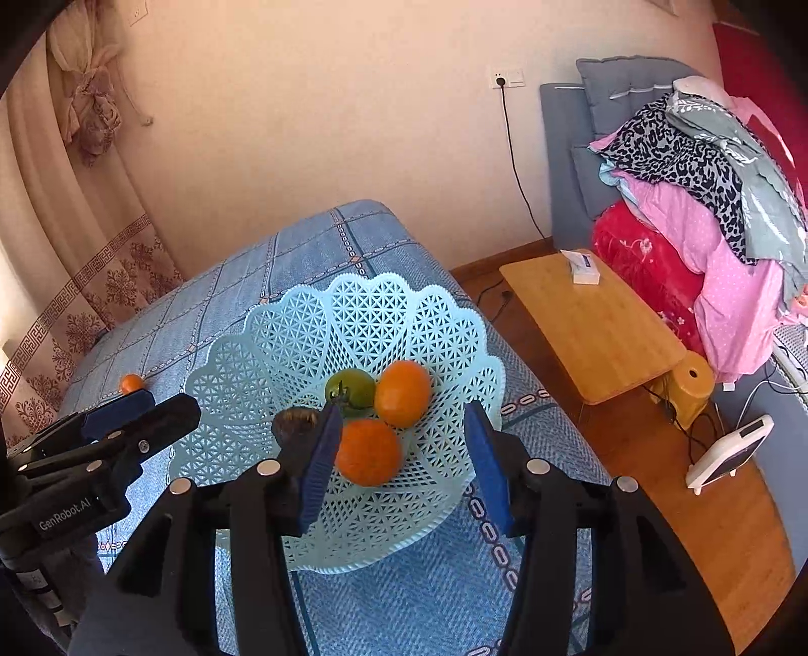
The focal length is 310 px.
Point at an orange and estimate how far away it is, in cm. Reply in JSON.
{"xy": [368, 456], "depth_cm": 15.8}
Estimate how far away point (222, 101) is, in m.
0.738
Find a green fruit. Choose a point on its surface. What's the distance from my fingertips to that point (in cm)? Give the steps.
Where the fingertips would meet: at (403, 416), depth ≈ 12.9 cm
Green fruit: at (352, 388), depth ≈ 19.0 cm
Ahead = object depth − fingertip depth = 19.0 − 12.9 = 6.1 cm
Right of the fingertips ≈ -3.1 cm
Down from the fingertips ≈ -0.1 cm
Straight-line distance = √(ahead² + right² + down²) = √(6.1² + (-3.1)² + (-0.1)²) = 6.8 cm
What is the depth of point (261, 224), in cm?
108.3
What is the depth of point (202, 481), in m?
0.145
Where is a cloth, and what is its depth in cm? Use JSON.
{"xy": [442, 595], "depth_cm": 11.4}
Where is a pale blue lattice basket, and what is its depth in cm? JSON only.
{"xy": [366, 324], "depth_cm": 25.0}
